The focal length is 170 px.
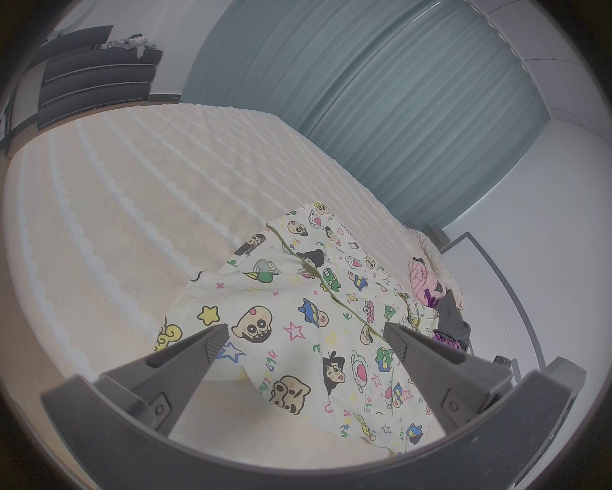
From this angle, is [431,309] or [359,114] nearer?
[431,309]

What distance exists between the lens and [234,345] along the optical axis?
12.9 centimetres

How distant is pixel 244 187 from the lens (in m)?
0.315

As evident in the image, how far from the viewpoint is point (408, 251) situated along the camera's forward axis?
33.95 inches

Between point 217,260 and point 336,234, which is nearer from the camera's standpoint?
point 217,260

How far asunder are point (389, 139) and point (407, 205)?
67.0 cm

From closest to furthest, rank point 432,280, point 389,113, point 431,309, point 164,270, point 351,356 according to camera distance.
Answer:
1. point 164,270
2. point 351,356
3. point 431,309
4. point 432,280
5. point 389,113

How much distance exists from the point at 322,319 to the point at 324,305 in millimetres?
23

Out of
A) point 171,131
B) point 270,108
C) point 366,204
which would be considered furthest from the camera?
point 270,108

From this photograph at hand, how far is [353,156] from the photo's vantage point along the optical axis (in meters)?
1.343

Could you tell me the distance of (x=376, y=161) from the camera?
4.341ft

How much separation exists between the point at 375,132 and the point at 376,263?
1309 millimetres

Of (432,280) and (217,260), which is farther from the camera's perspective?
(432,280)

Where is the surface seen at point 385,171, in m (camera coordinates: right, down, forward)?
(0.732, -0.679, 1.351)

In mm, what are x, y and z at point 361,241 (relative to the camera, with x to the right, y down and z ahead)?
(176, -13, 505)

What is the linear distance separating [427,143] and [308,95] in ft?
3.664

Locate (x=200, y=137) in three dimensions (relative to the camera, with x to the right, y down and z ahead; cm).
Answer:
(-26.5, -27.1, 32.8)

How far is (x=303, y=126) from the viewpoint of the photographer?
1.270m

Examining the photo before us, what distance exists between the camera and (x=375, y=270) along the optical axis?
43.4cm

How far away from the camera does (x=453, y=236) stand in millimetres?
1347

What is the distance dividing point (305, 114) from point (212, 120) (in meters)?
1.101

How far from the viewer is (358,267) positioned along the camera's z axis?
383 mm

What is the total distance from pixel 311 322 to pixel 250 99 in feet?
5.950
